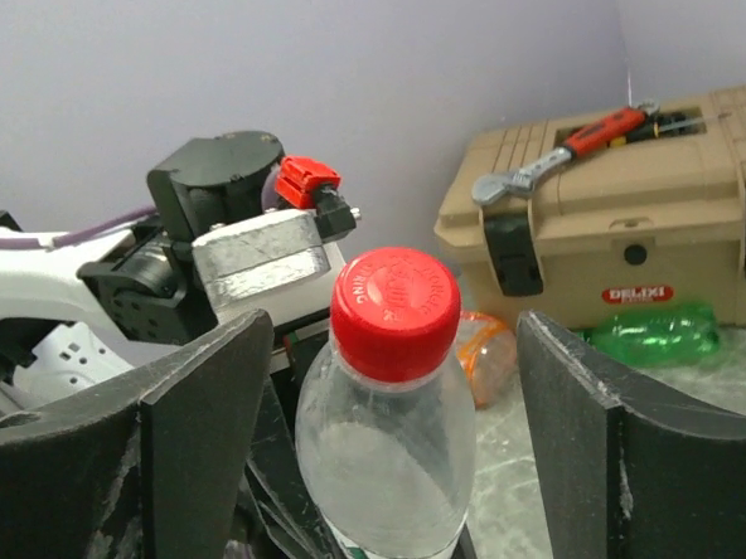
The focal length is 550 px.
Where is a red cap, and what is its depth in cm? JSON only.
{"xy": [396, 297], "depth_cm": 13.0}
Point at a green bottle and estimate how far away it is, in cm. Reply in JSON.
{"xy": [648, 338], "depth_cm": 61.5}
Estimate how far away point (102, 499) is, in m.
0.066
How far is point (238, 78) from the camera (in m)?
0.669
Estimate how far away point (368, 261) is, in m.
0.138
